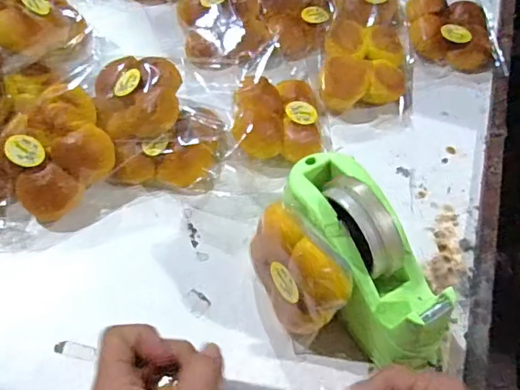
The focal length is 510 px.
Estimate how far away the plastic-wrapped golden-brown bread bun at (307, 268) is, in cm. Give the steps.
Opposite edges: (261, 215), (344, 306)
True span ≈ 11.3 cm
Apparent span = √((344 - 261)² + (306 - 215)²) = 123 px
Depth = focal length × true span / apparent span = 510 × 11.3 / 123 = 46.9 cm
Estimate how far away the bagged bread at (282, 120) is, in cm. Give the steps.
Opposite edges: (233, 120), (318, 120)
True span ≈ 10.2 cm
Apparent span = 318 - 233 = 85 px
Depth = focal length × true span / apparent span = 510 × 10.2 / 85 = 61.2 cm
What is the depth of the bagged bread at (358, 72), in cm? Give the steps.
Opposite edges: (343, 18), (343, 113)
True span ≈ 11.9 cm
Apparent span = 113 - 18 = 95 px
Depth = focal length × true span / apparent span = 510 × 11.9 / 95 = 63.9 cm
